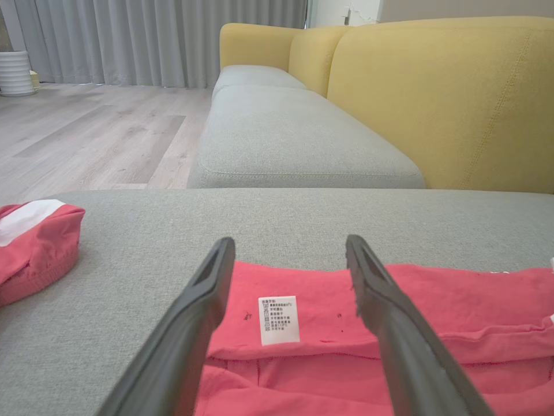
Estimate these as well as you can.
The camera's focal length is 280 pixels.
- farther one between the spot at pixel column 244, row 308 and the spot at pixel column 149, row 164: spot at pixel column 149, row 164
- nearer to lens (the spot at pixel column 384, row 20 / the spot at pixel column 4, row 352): spot at pixel column 4, row 352
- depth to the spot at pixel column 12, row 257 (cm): 23.7
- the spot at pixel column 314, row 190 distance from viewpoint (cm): 45.7
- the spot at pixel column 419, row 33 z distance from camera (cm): 81.4
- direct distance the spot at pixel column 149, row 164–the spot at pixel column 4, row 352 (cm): 134.6
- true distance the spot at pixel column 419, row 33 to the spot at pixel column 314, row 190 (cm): 69.9
